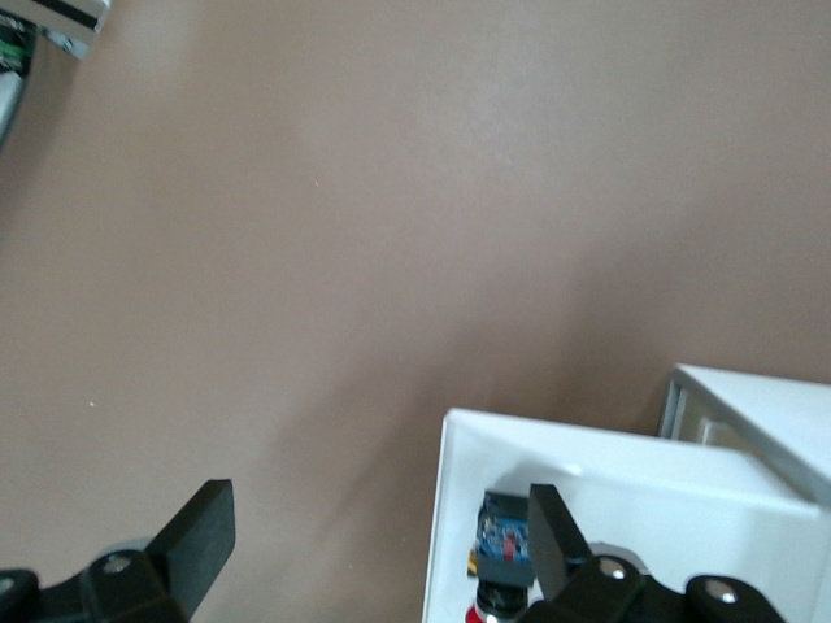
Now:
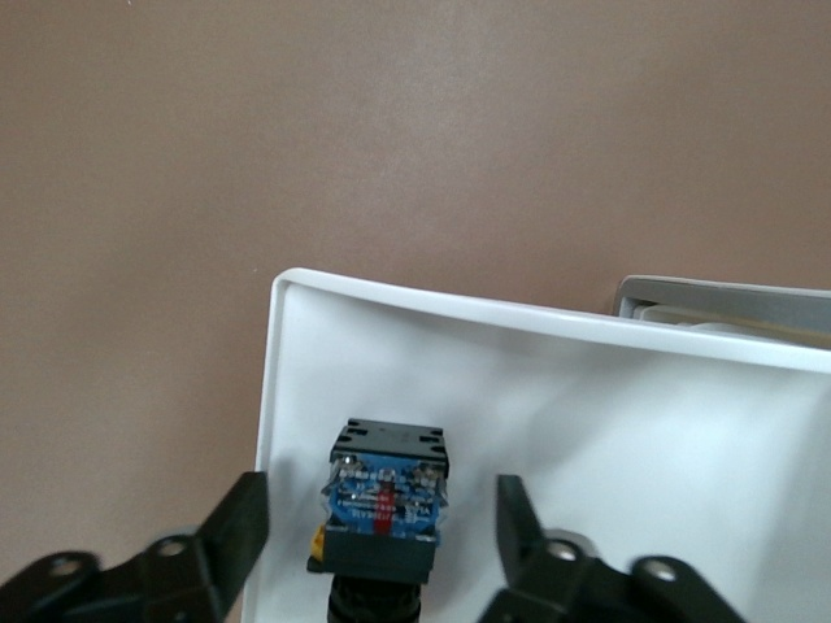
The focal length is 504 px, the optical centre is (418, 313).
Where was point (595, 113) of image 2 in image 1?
[650, 246]
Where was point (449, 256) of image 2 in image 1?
[541, 350]
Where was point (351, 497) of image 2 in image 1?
[490, 540]
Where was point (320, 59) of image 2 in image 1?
[445, 216]
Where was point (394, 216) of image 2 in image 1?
[500, 323]
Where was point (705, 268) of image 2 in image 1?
[742, 358]
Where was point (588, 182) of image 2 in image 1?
[646, 296]
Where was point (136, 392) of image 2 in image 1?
[322, 441]
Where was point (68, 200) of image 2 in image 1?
[277, 314]
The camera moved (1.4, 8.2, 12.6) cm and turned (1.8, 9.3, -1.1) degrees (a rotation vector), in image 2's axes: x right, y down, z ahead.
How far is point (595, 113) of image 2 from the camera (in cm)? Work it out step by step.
Same point in image 1: (650, 246)
Lens distortion: small
Without the rotation = (650, 246) rotated by (-1.8, -9.3, 1.1) degrees = (557, 269)
Disparity in y = 269 − 113 = 156 px
Pixels from centre = 269 − 313 = -44 px
Depth = (focal length × move down − pixels from centre × move ahead) ÷ disparity = (504 × 8.2 − (-44) × 12.6) ÷ 156 = (4132.8 − (-554.4)) ÷ 156 = 4687.2 ÷ 156 = 30.0 cm
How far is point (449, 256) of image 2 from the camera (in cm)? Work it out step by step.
Same point in image 1: (541, 350)
Lens distortion: small
Without the rotation = (541, 350) rotated by (-1.8, -9.3, 1.1) degrees = (456, 366)
Disparity in y = 366 − 256 = 110 px
Pixels from centre = 366 − 313 = 53 px
Depth = (focal length × move down − pixels from centre × move ahead) ÷ disparity = (504 × 8.2 − 53 × 12.6) ÷ 110 = (4132.8 − 667.8) ÷ 110 = 3465 ÷ 110 = 31.5 cm
